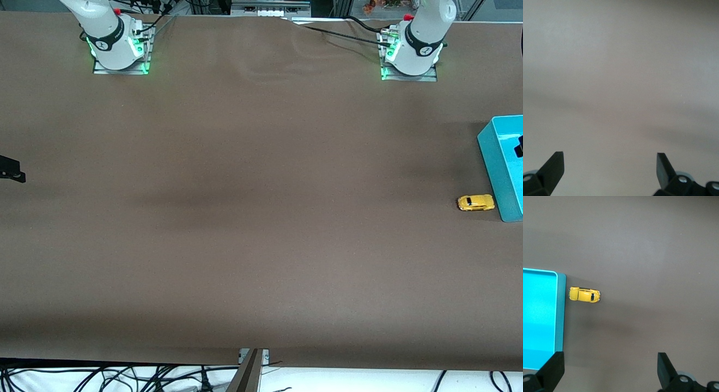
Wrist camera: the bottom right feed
Distance from the jaw tips to the car seen at [584, 294] along the approach axis? I need it in millimeters. No need to be exact.
Answer:
That'd be 375 millimeters.
Distance from the jaw tips to the bin seen at [560, 314] along the approach axis? I need it in millimeters. No need to be exact.
Answer:
That'd be 368 millimeters.
What is the vertical displacement of the car seen at [584, 294] from the gripper axis in the gripper's own frame? I need it in millimeters. No need to be exact.
Answer:
About 32 millimeters up.
gripper has to go left to reach the bin seen at [560, 314]?
Answer:
Yes
